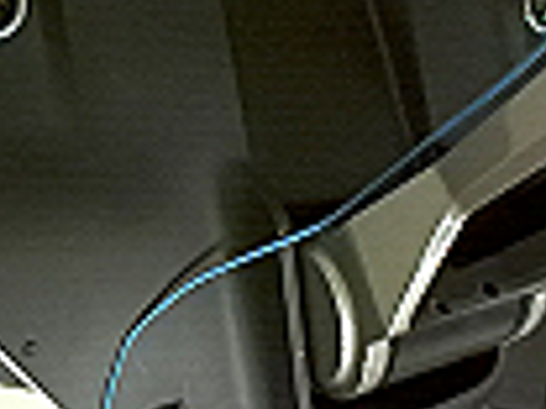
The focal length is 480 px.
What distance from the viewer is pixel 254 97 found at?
0.43m

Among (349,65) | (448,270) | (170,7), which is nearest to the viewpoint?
(448,270)

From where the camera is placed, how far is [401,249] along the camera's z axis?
29.0 cm

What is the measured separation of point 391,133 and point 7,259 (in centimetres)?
35.7

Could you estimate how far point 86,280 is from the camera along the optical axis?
326 millimetres

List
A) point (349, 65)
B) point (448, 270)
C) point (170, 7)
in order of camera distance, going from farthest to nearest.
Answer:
point (349, 65) > point (170, 7) > point (448, 270)

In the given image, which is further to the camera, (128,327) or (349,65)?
(349,65)

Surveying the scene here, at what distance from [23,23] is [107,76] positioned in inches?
2.53

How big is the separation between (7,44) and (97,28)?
0.203 ft

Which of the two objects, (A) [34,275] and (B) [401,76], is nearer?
(A) [34,275]

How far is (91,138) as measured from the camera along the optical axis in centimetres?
34.1

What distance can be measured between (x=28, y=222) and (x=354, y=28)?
1.170ft

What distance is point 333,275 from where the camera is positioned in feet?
1.03

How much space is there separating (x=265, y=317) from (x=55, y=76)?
23.1cm

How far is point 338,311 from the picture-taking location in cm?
31.2

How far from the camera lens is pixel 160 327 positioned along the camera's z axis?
1.103 feet

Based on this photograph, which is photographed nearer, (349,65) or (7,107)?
(7,107)

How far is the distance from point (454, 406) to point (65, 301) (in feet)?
1.05

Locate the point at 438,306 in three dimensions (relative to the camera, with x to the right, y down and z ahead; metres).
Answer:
(0.106, 0.066, 0.309)

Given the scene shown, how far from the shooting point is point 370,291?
0.30 meters

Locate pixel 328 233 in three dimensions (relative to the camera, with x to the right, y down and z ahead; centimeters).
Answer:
(3.8, 2.0, 32.8)

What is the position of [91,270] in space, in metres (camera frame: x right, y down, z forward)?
(-0.127, 0.046, 0.328)

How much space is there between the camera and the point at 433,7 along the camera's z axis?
486 mm
